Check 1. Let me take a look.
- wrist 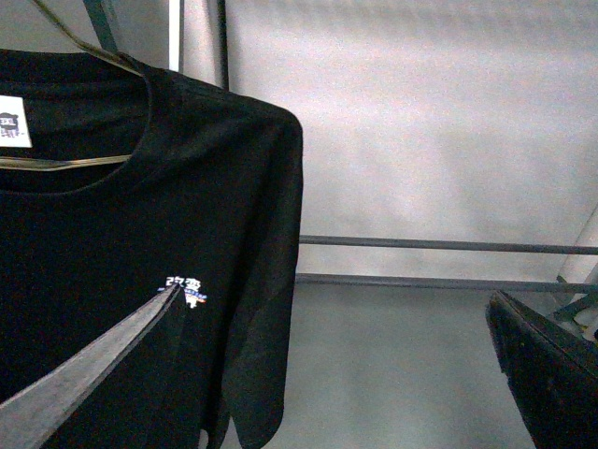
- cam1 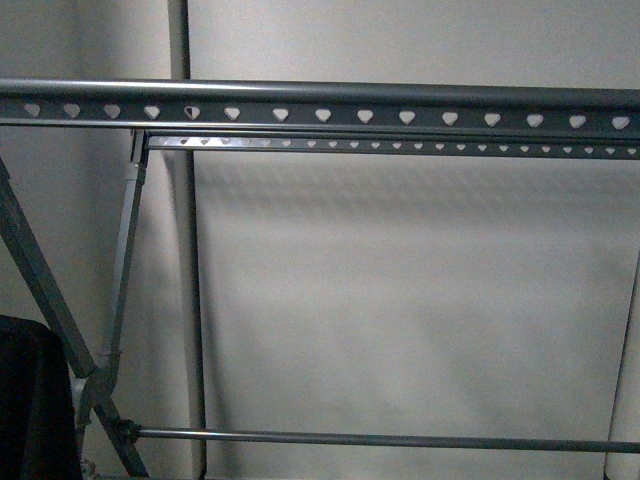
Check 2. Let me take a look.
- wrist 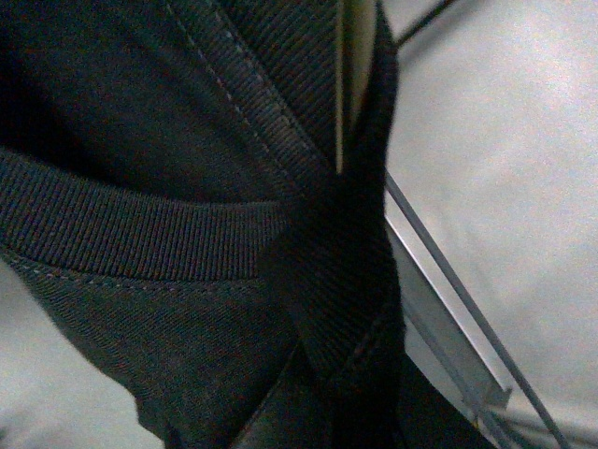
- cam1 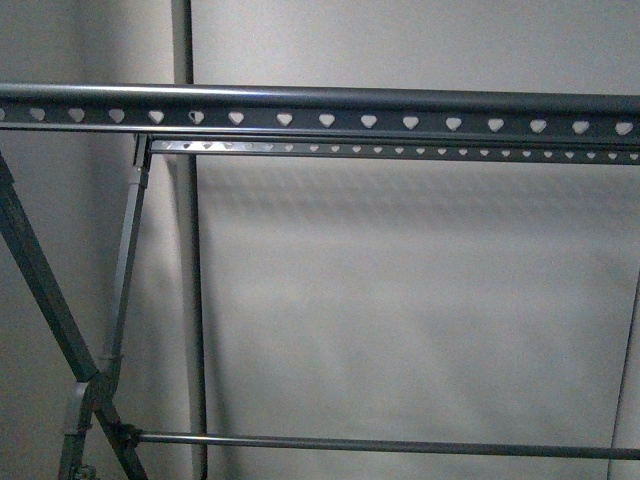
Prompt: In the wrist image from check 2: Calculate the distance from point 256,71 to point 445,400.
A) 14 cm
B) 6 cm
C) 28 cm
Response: B) 6 cm

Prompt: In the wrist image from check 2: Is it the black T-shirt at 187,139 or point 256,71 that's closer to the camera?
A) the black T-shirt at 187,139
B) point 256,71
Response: B) point 256,71

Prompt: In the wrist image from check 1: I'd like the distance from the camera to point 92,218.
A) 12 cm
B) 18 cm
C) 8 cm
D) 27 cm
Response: D) 27 cm

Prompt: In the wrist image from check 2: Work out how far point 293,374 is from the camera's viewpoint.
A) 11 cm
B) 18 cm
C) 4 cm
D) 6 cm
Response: D) 6 cm

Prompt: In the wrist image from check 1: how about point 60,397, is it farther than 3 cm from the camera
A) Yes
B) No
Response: A) Yes

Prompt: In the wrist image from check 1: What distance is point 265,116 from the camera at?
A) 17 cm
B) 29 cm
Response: B) 29 cm

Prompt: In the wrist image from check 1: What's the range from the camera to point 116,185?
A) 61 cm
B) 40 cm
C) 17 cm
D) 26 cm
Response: D) 26 cm

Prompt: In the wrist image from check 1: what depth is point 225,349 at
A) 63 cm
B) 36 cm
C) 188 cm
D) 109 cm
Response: B) 36 cm

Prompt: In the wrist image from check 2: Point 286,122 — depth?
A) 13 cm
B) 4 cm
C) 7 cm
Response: C) 7 cm

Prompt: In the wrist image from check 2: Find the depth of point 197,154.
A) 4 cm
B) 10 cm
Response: B) 10 cm

